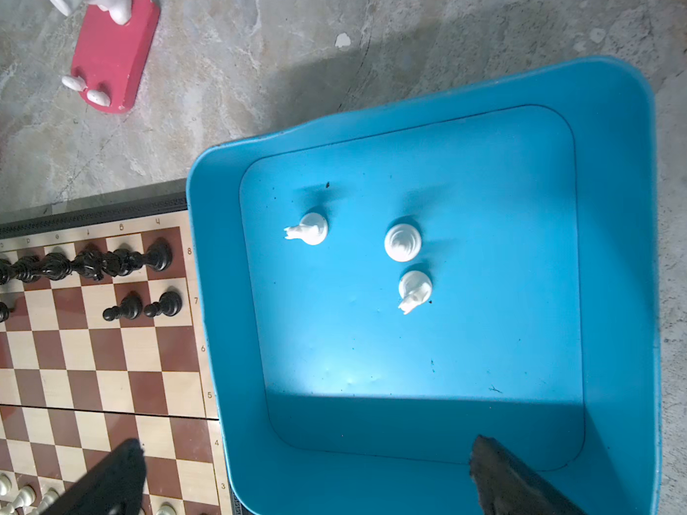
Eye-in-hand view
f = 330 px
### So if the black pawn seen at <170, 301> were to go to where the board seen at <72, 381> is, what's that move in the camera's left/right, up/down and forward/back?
97mm left; 64mm down; 46mm forward.

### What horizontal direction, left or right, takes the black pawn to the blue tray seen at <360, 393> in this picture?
Right.

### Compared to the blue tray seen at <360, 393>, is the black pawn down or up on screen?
Up.

